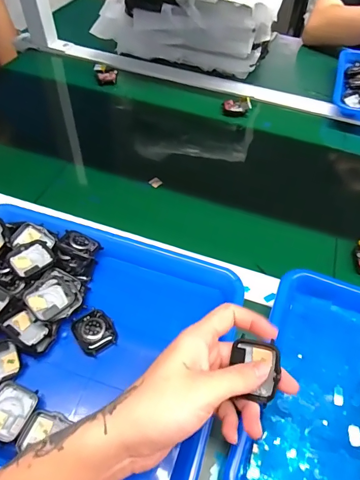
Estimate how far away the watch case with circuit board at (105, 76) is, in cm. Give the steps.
Edge pixels: (94, 71), (118, 71)
True span ~ 4.7 cm
Span in the image = 118 - 94 = 24 px
Focal length ~ 360 px
Distance = focal length * true span / span in the image = 360 * 4.7 / 24 = 70.5 cm
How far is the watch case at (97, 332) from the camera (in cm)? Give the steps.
Edge pixels: (78, 344), (112, 322)
True span ~ 4.3 cm
Span in the image = sqrt((112 - 78)**2 + (344 - 322)**2) = 40 px
Distance = focal length * true span / span in the image = 360 * 4.3 / 40 = 38.7 cm
